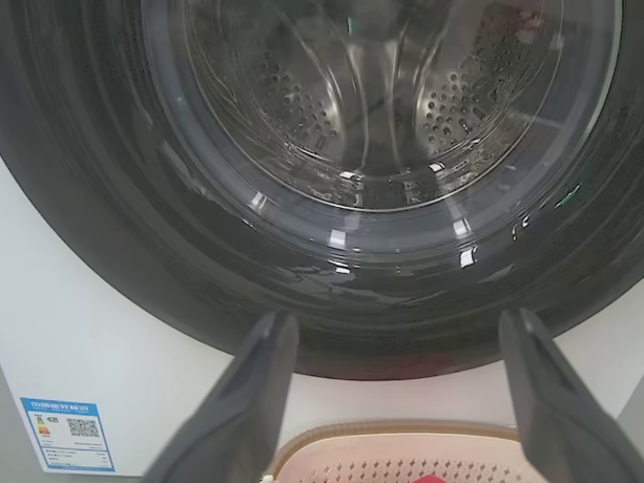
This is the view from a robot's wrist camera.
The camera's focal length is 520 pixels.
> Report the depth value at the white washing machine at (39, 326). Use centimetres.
45.7 cm or so.
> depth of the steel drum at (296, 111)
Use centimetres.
That's 40.2 cm.
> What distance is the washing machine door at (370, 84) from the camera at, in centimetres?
Its depth is about 38.4 cm.
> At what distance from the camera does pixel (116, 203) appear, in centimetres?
Maybe 36.4 cm.
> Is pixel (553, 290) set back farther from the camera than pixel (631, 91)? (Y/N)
Y.
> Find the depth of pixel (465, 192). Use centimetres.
Pixel (465, 192) sits about 40.5 cm away.
